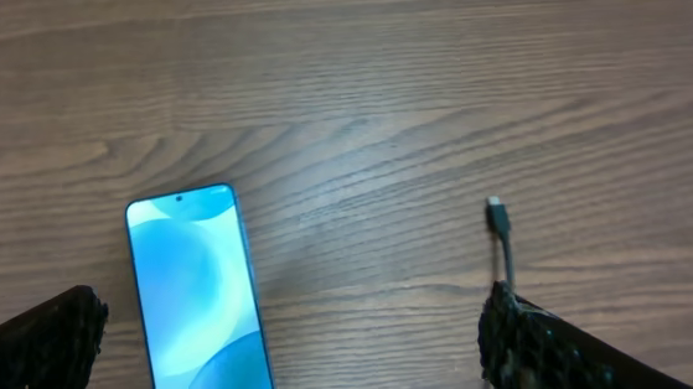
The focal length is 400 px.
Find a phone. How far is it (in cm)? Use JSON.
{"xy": [187, 238], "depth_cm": 27.0}
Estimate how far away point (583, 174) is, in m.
0.307
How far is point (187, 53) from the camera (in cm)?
30.0
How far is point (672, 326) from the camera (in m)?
0.294
